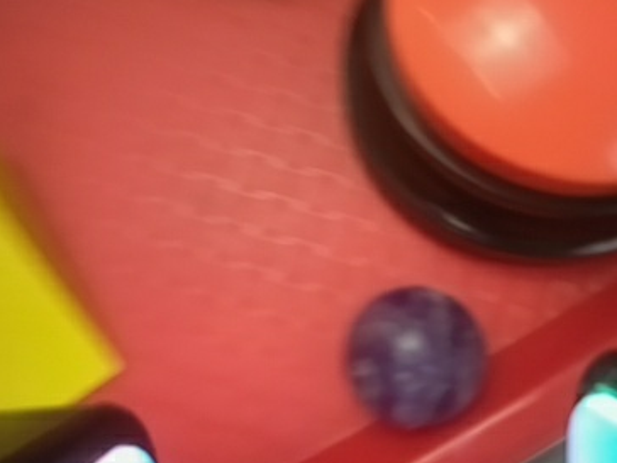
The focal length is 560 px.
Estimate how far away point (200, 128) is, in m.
0.130
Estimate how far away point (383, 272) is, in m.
0.124
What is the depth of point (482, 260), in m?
0.125
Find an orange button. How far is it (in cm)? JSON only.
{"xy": [570, 21], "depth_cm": 10.0}
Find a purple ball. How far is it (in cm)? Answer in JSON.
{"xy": [417, 358], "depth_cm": 9.7}
